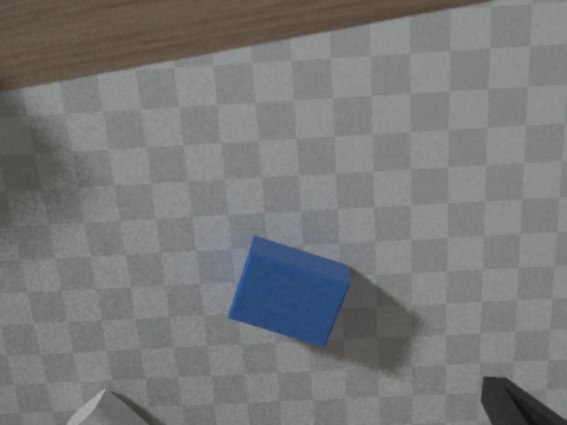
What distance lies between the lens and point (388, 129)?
138 mm

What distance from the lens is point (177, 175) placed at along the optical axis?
0.143 m

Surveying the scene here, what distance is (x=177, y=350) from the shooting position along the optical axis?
6.18 inches

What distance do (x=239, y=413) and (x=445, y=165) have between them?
87 mm

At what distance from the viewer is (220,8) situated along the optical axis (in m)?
0.131

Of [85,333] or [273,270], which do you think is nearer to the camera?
[273,270]

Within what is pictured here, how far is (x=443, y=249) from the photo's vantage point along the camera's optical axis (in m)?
0.146

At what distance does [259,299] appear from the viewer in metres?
0.138

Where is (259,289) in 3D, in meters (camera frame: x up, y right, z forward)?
(-0.018, -0.006, 0.137)

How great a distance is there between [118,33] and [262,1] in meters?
0.033

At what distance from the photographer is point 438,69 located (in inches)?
5.24

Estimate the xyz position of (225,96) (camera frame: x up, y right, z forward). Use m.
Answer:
(0.027, -0.013, 0.137)

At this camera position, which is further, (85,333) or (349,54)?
(85,333)

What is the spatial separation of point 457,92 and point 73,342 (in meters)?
0.116

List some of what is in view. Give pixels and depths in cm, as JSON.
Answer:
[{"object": "block", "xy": [289, 292], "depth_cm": 13.7}]

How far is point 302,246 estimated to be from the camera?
14.7 centimetres

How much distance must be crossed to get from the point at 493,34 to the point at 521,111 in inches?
0.74
